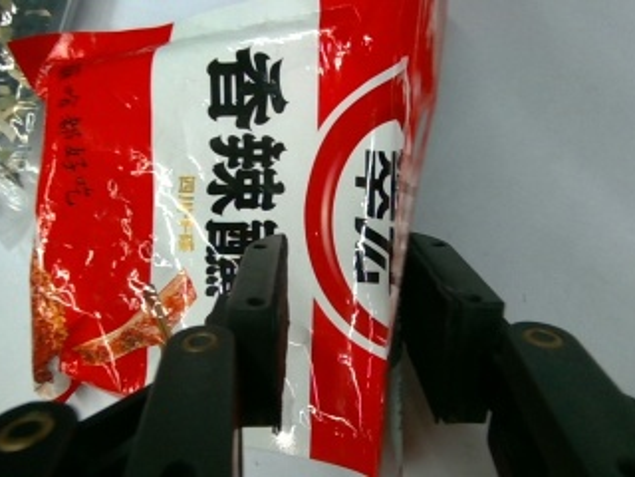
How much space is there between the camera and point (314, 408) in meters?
0.135

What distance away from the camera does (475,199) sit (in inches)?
4.93

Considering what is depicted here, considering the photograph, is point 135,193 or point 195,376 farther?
point 135,193

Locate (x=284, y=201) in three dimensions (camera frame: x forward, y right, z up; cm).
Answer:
(14.3, -1.1, 1.2)

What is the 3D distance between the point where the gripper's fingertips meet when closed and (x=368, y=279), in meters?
0.022

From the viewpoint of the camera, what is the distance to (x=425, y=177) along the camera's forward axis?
0.130 metres

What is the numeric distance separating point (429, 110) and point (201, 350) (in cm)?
9.8

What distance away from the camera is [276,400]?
0.253 ft

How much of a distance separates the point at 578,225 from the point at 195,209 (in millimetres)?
117

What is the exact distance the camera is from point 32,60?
0.542 feet

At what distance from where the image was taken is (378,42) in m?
0.134

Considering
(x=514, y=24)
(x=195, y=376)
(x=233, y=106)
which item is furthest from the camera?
(x=233, y=106)

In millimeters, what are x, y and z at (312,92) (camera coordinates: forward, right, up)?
(143, -2, 48)

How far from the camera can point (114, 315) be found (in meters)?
0.146

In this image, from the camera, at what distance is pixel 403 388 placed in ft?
0.426

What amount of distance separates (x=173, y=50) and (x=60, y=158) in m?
0.056

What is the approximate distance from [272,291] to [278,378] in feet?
0.052

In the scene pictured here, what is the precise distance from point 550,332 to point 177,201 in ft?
0.395

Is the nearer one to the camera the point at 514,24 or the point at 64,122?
the point at 514,24

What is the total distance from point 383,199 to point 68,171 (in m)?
0.112

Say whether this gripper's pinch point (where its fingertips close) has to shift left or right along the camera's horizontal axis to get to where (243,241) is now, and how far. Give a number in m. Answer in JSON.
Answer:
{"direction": "left", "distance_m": 0.031}

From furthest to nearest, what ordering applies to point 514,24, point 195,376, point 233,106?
point 233,106
point 514,24
point 195,376

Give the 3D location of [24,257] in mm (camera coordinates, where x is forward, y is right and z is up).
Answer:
(192, -133, -9)

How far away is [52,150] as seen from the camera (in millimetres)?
154

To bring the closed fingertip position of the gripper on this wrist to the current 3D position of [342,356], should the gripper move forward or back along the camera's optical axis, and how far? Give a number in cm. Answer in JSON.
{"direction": "forward", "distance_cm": 1.9}

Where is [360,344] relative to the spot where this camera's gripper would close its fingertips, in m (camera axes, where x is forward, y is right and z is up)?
(0.017, 0.007, -0.025)
